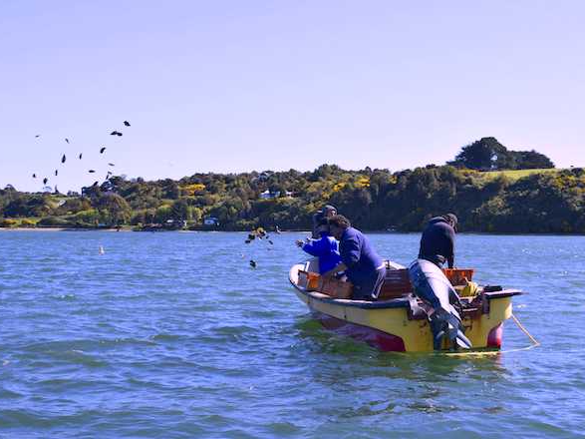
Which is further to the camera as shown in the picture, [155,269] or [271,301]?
[155,269]

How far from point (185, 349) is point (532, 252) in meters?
43.3

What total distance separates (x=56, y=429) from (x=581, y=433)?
20.3 feet

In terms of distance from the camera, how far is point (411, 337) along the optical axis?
13.9 metres

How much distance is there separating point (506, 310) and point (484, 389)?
2.56 metres

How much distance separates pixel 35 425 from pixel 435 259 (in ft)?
24.8

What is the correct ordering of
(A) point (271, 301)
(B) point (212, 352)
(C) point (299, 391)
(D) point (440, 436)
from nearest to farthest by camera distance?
(D) point (440, 436) → (C) point (299, 391) → (B) point (212, 352) → (A) point (271, 301)

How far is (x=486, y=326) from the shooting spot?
14199 mm

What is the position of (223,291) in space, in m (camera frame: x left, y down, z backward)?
(2.19, 2.31, -27.27)

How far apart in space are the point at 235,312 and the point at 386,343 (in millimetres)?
7894

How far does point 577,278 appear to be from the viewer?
3281cm

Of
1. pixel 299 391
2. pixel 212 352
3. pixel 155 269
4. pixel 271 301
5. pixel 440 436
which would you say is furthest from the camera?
pixel 155 269

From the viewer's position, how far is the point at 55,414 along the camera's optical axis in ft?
35.3

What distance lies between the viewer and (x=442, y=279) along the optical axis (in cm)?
1343

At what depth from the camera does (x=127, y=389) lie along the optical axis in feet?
40.0

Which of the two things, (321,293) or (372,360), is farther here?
(321,293)

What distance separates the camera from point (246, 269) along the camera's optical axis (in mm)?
39489

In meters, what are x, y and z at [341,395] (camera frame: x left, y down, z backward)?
(-0.68, 2.44, -11.85)

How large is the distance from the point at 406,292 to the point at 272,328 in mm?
4237

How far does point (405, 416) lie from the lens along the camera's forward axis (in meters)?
10.7

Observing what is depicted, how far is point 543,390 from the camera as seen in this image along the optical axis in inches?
478

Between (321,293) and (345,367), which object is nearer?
(345,367)

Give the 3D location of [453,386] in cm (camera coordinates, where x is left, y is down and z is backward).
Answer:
(-233, 241, -1230)
